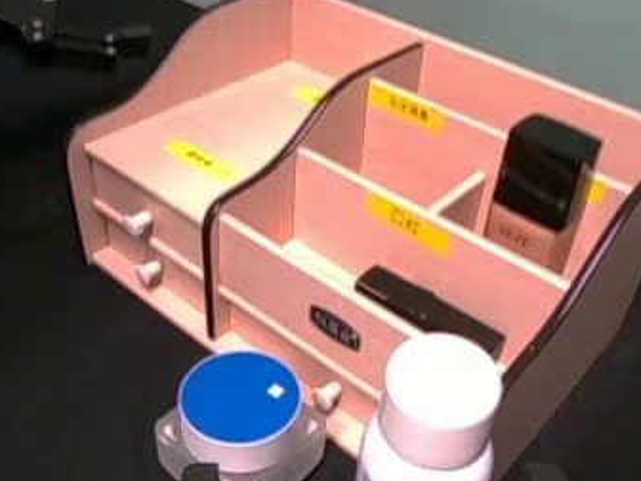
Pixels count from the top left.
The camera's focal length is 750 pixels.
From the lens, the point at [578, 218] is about 36 centimetres away.
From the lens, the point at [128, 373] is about 40 centimetres away.
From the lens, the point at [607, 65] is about 55 centimetres away.
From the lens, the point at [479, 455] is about 23 centimetres away.
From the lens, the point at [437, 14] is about 63 centimetres away.
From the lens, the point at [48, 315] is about 43 centimetres away.
